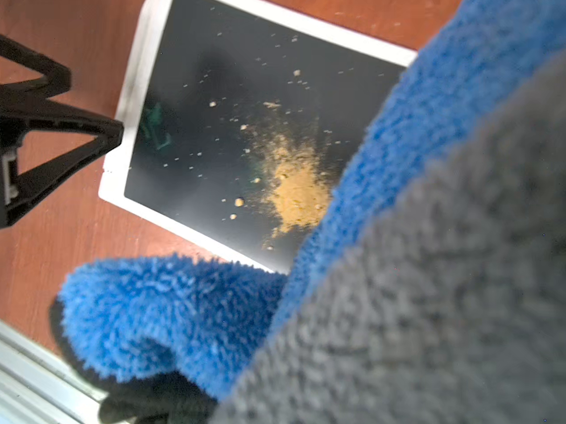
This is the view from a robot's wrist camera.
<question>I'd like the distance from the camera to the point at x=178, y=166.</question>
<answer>212 millimeters</answer>
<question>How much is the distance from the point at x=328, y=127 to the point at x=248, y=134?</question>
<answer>51 millimeters</answer>
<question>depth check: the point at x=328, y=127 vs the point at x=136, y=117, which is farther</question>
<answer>the point at x=136, y=117</answer>
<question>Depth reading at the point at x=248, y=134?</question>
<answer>197 millimeters</answer>
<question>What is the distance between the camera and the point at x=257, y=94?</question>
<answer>193 millimeters</answer>
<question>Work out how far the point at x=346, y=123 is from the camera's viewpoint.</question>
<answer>181 millimeters</answer>
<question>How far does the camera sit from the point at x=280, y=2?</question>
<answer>186 millimeters</answer>
